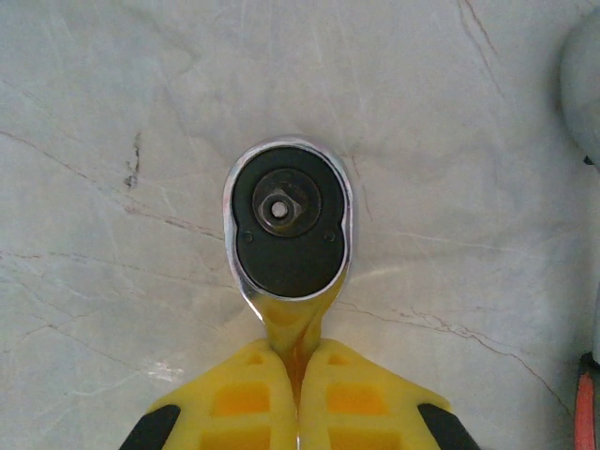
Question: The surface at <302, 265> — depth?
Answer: 8.6 cm

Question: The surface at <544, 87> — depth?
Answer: 8.3 cm

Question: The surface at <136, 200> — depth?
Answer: 8.7 cm

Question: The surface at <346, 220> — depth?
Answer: 8.6 cm

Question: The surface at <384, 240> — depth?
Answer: 9.0 cm

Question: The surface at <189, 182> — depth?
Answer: 8.7 cm

